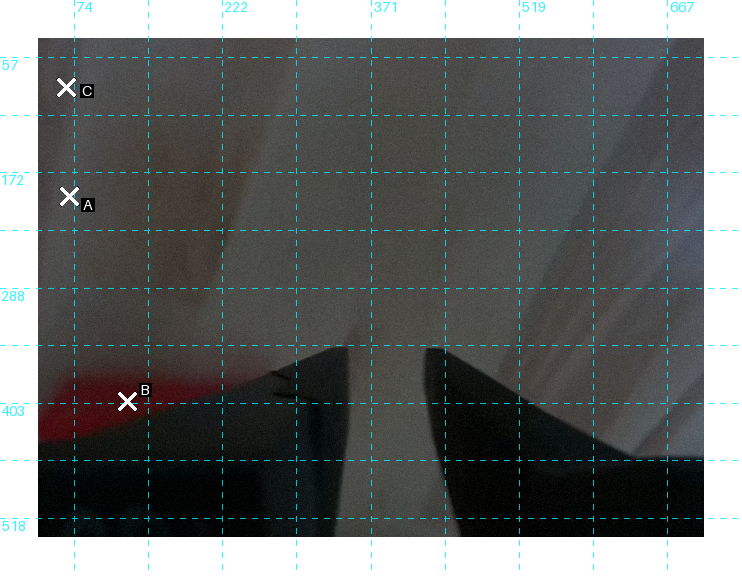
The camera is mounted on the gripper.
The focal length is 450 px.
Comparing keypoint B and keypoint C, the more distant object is keypoint B.
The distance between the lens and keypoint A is 11 cm.
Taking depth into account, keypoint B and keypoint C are 9 cm apart.
